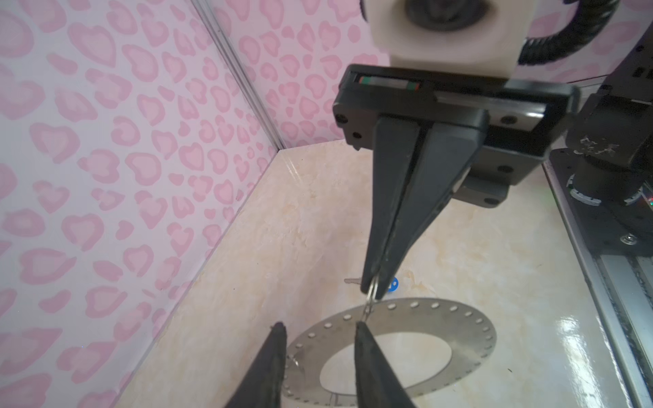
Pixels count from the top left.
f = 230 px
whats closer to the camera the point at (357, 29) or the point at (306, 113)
The point at (357, 29).
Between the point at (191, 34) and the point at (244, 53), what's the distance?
14.6 centimeters.
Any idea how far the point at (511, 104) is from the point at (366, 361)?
11.1 centimeters.
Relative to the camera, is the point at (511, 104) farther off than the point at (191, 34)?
No.
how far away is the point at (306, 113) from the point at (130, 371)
78.1 centimeters.
